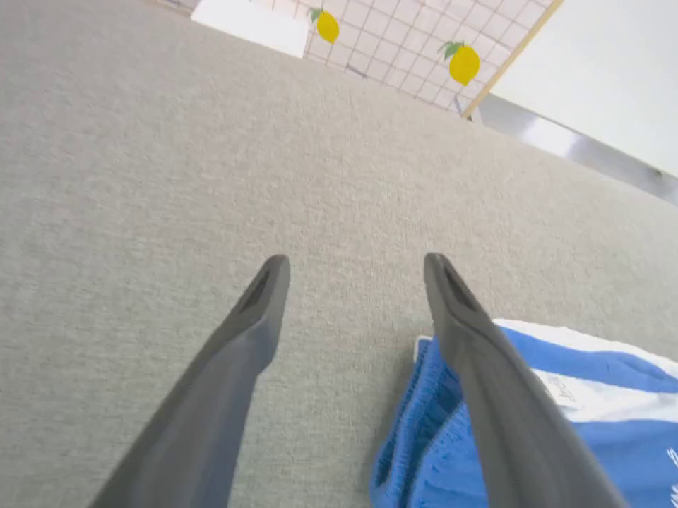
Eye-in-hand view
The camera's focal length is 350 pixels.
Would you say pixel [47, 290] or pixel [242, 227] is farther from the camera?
Pixel [242, 227]

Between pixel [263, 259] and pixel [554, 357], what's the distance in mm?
209mm

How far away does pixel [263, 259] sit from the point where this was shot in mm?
210mm

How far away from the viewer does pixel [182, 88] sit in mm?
252mm

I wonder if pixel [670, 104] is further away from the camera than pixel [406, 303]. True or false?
True

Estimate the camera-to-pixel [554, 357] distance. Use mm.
236mm

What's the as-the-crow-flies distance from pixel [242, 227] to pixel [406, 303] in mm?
118mm

